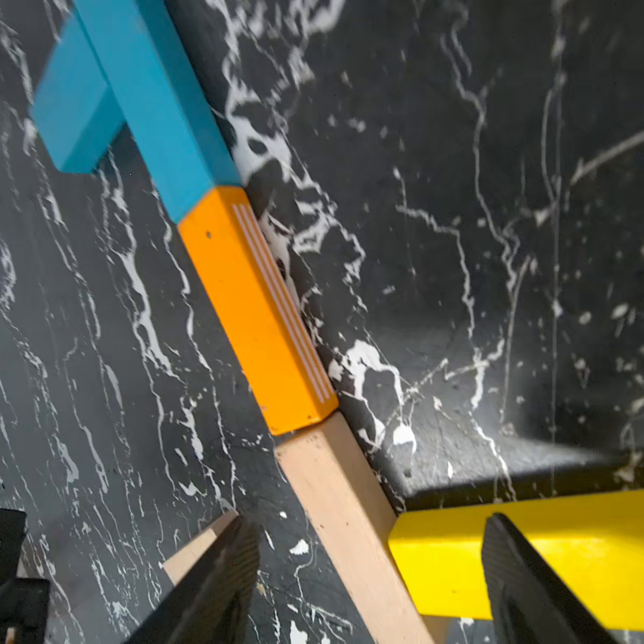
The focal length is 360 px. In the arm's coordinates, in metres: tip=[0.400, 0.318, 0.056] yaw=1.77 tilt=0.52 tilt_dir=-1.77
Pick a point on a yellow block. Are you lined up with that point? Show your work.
Yellow block: pixel (227, 247)
Spot straight below the gripper: (425, 451)
Offset right in the image ≈ -0.070 m
Offset up in the image ≈ 0.065 m
Image right, in the arm's axes = (cos(yaw), sin(yaw)) = (cos(1.77), sin(1.77)) = (-0.198, 0.980)
Image up, in the arm's axes = (-sin(yaw), cos(yaw)) = (-0.980, -0.198)
Move = offset right · image right + offset up · image up = -0.070 · (-0.198, 0.980) + 0.065 · (-0.980, -0.198) = (-0.050, -0.081) m
Target = tip + move = (0.400, 0.318) + (-0.050, -0.081) = (0.350, 0.237) m
Length of the move = √((-0.050)² + (-0.081)²) = 0.095 m
Lined up (within 0.02 m)? 0.095 ≥ 0.02, so no
